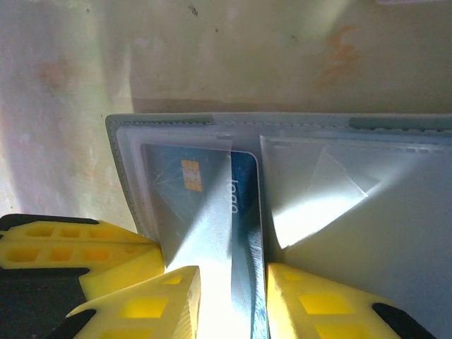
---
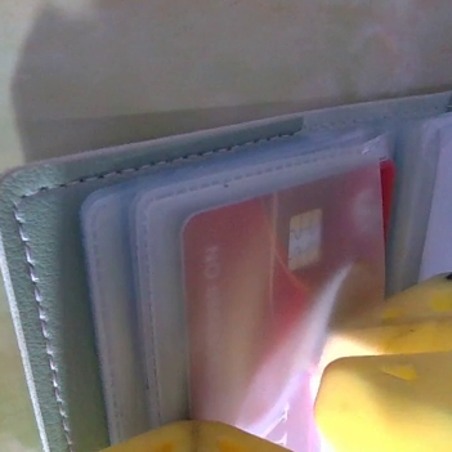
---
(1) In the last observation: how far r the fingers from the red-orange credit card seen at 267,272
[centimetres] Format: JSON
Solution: {"value_cm": 3.0}
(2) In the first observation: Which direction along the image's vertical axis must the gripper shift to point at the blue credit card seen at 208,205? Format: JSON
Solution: {"value": "up"}
